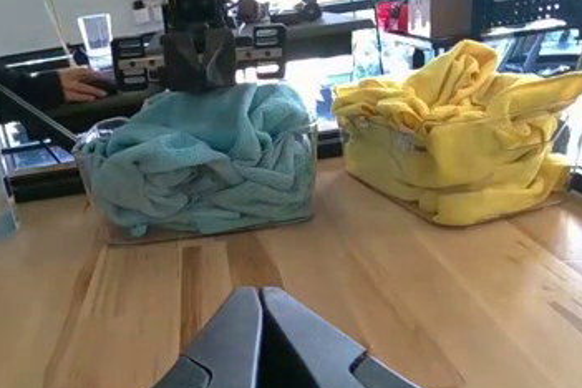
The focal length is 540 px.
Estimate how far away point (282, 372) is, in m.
0.083
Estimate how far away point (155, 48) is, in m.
0.566
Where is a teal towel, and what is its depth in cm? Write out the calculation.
Location: (199, 168)
Edges: (85, 175), (313, 149)
Size in the image = sqrt((313 - 85)^2 + (175 - 149)^2) = 229 px
Physical size: about 23.2 cm
Depth = focal length * physical size / size in the image = 540 * 23.2 / 229 = 54.7 cm
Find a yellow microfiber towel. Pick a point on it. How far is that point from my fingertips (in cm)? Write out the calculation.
Where the fingertips would meet: at (266, 309), depth: about 10.9 cm
Yellow microfiber towel: at (451, 131), depth: about 48.2 cm
Ahead = object depth - fingertip depth = 48.2 - 10.9 = 37.3 cm
Right of the fingertips: about 20.4 cm
Down from the fingertips: about -9.6 cm
Distance = sqrt(ahead^2 + right^2 + down^2) = sqrt(37.3^2 + 20.4^2 + (-9.6)^2) = 43.6 cm
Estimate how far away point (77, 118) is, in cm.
78.4
